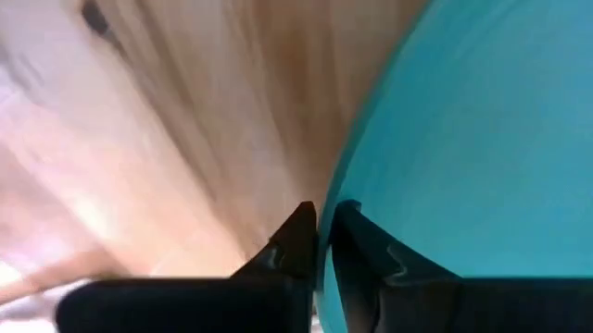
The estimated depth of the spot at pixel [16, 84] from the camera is 8.8 cm.
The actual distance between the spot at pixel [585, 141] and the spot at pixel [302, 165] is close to 11.0 cm.
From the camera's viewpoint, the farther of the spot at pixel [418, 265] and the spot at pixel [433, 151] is the spot at pixel [433, 151].
